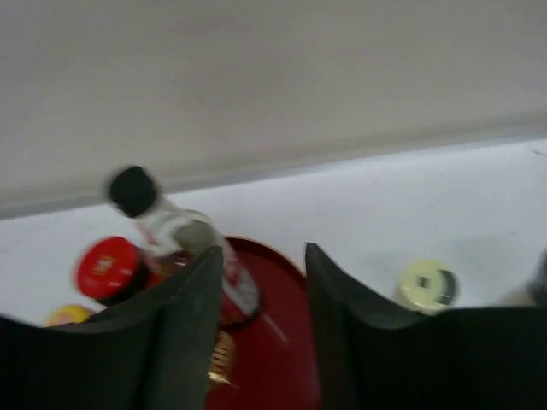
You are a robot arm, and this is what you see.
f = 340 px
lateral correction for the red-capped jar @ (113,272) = 15 cm to the left
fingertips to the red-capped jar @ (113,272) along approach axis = 8 cm
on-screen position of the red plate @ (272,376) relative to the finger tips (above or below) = below
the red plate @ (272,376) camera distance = 37 cm
